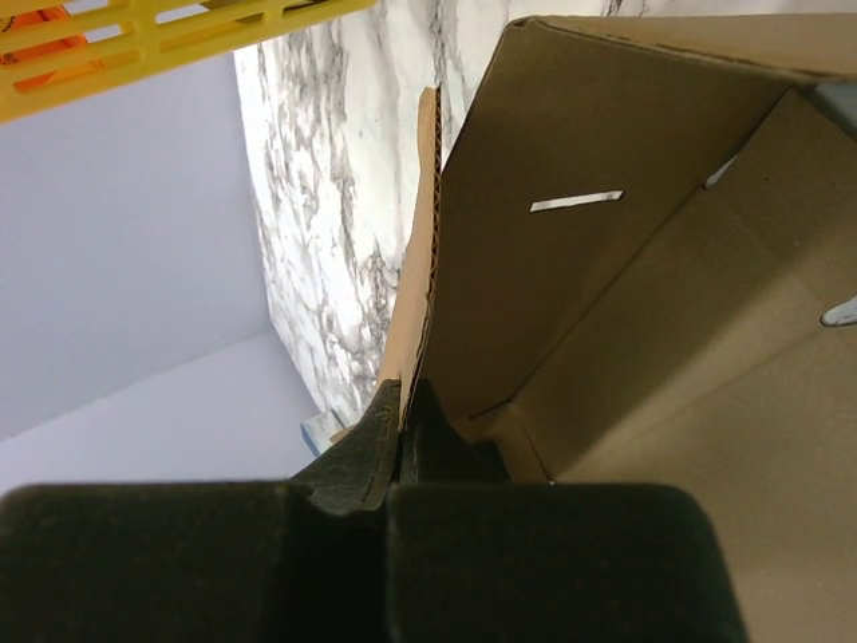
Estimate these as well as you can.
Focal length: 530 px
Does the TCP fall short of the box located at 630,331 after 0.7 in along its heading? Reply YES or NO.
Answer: YES
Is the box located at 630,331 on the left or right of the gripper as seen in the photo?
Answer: right
